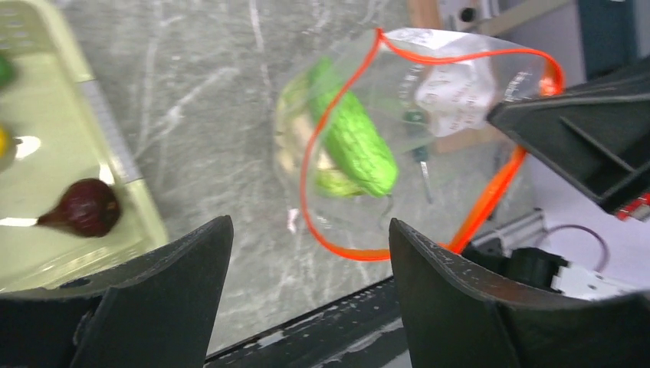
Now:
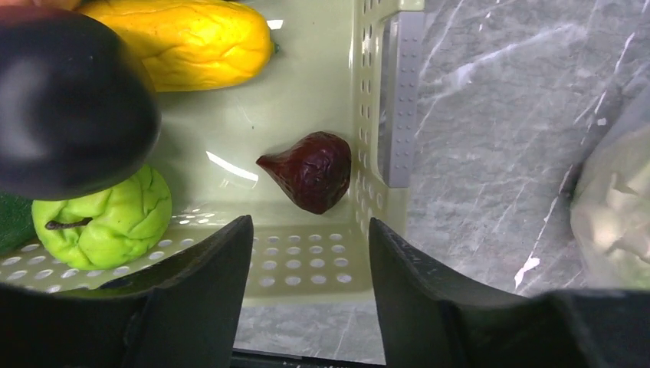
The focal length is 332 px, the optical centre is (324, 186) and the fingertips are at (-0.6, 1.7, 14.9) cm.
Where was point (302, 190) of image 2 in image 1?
[80, 225]
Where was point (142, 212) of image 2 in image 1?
out of view
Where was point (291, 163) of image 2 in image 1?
[62, 210]
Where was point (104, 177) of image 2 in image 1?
out of view
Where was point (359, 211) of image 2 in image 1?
[145, 226]
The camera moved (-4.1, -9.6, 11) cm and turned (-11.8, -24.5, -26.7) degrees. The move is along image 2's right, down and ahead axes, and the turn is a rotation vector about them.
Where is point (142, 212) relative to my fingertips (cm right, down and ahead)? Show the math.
Same point in image 1: out of view, so can't triangulate
Depth by eye ≈ 18.1 cm
Right of the camera = (x − centre x) × depth ÷ focal length = (142 − 324) × 18.1 ÷ 332 = -9.9 cm
Down from the camera = (y − centre y) × depth ÷ focal length = (212 − 186) × 18.1 ÷ 332 = 1.4 cm
Offset = (right, down, depth) − fingertips = (-9.9, 1.4, 18.1) − (-0.6, 1.7, 14.9) = (-9.3, -0.3, 3.2) cm
Between the fingers? no
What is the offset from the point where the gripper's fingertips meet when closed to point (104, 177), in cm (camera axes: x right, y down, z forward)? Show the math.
Same point in image 1: out of view, so can't triangulate
Depth by eye ≈ 13.0 cm
Right of the camera = (x − centre x) × depth ÷ focal length = (104 − 324) × 13.0 ÷ 332 = -8.6 cm
Down from the camera = (y − centre y) × depth ÷ focal length = (177 − 186) × 13.0 ÷ 332 = -0.4 cm
Offset = (right, down, depth) − fingertips = (-8.6, -0.4, 13.0) − (-0.6, 1.7, 14.9) = (-8.0, -2.1, -1.9) cm
Between the fingers? no
